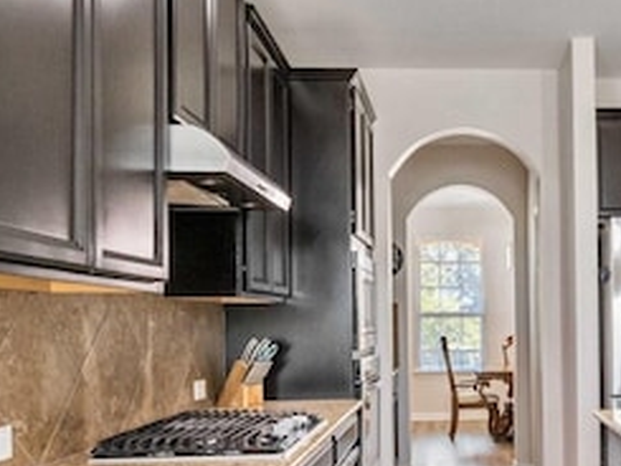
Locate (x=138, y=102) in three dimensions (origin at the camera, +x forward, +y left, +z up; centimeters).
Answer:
(194, 37, 29)

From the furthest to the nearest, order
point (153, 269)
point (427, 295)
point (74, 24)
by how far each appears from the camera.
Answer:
1. point (427, 295)
2. point (153, 269)
3. point (74, 24)

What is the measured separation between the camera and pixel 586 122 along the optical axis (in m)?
3.86

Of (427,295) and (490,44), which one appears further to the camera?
(427,295)

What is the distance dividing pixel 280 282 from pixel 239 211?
2.02ft

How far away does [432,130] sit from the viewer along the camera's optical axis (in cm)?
453

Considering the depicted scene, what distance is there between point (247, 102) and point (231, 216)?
412 millimetres

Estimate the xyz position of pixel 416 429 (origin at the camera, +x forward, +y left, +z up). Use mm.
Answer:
(8675, -1240, -2303)

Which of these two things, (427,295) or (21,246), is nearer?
(21,246)

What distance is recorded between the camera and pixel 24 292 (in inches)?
82.6

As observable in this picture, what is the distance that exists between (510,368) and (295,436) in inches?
259

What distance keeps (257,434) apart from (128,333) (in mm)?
663

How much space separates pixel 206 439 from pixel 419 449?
5432 mm

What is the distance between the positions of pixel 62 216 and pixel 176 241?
4.59ft

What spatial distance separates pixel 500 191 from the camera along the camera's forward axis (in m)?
6.04

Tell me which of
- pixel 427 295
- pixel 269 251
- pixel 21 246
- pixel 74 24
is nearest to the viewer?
pixel 21 246

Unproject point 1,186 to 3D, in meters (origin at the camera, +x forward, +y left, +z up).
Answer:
(1.37, 0.47, 0.06)

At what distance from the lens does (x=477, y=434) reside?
8086 mm

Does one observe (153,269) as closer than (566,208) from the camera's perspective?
Yes

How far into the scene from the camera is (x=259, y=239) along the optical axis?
3205mm

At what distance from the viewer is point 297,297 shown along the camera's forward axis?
3692mm

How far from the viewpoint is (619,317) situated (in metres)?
3.55

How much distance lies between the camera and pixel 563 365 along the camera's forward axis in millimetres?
4077
